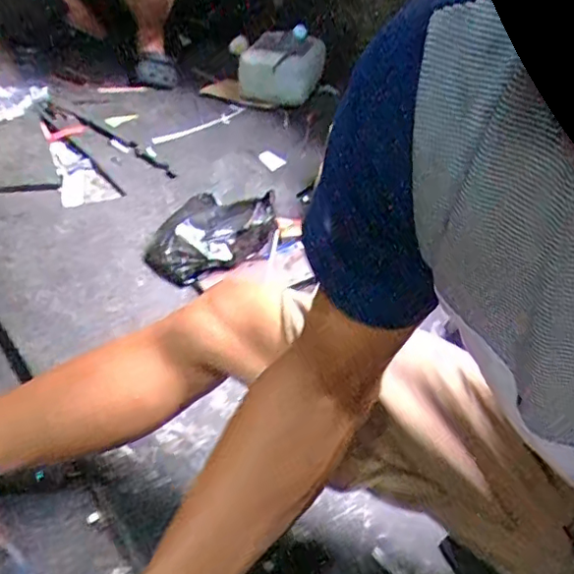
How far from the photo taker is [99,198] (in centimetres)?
106.4

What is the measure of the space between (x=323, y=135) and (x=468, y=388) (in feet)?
3.13

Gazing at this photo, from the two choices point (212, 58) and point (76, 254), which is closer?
point (76, 254)

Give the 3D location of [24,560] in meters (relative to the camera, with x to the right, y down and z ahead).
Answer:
(-0.261, 0.271, 0.584)

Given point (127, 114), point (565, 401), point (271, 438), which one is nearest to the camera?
point (565, 401)

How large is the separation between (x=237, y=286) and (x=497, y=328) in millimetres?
367

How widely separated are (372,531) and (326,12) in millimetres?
1164

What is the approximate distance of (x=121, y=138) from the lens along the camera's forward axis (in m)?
1.21

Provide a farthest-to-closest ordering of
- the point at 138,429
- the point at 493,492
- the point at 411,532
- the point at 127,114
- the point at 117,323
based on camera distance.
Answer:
1. the point at 127,114
2. the point at 117,323
3. the point at 411,532
4. the point at 138,429
5. the point at 493,492

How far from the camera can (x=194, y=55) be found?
149.3cm

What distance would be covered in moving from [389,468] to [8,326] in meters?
0.55

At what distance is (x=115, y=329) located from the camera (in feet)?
2.73

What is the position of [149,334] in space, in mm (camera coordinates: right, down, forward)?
(-139, 48, 599)

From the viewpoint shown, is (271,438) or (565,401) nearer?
(565,401)

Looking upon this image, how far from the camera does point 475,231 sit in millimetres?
261

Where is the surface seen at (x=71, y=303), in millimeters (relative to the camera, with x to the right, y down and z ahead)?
(-312, 23, 852)

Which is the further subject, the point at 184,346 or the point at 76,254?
the point at 76,254

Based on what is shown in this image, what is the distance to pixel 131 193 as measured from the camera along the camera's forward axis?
3.538 feet

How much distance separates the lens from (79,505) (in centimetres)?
63.3

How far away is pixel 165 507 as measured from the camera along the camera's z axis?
64.9 cm

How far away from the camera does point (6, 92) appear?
4.091 feet

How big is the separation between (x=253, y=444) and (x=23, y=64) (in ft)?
4.16

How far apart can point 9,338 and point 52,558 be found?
11.83 inches
